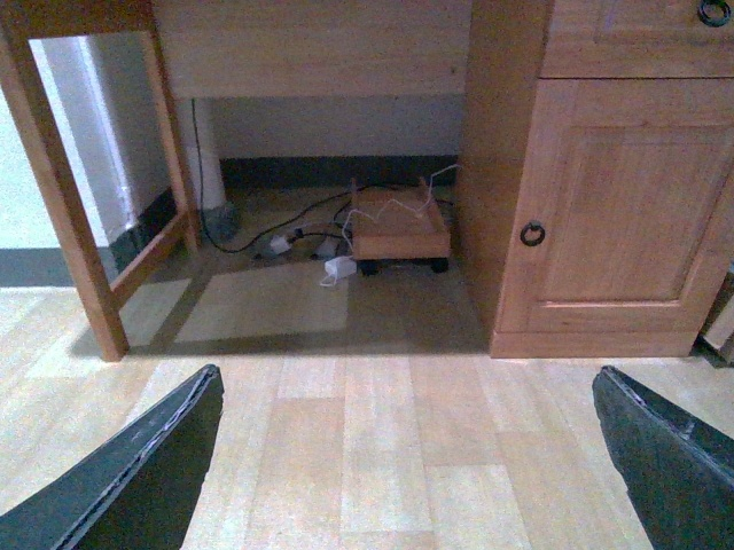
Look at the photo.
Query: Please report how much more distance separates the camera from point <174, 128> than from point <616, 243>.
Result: around 33.8cm
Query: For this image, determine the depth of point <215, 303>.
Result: around 109.5cm
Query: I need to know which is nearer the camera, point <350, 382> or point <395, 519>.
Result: point <395, 519>
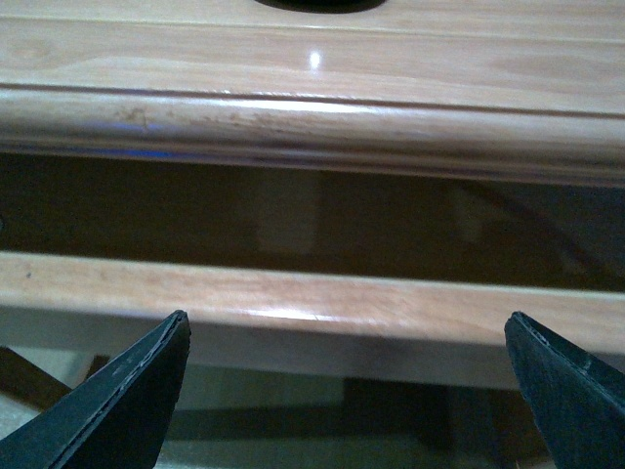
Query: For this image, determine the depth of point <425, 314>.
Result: around 14.9cm
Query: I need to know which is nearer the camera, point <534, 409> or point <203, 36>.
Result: point <534, 409>
